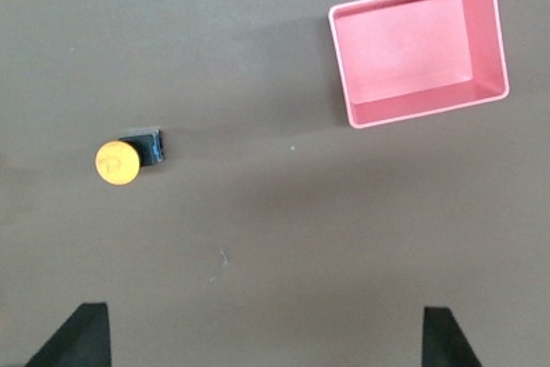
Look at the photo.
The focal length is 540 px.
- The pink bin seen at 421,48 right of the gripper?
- yes
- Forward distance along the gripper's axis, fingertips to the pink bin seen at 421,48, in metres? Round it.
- Around 0.38 metres to go.
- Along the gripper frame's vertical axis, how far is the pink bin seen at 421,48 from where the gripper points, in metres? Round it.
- Shift 0.09 metres up.
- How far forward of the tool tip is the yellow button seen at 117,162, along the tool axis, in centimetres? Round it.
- Close to 30 centimetres.
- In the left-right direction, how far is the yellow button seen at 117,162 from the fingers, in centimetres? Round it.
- 15 centimetres to the left or so.
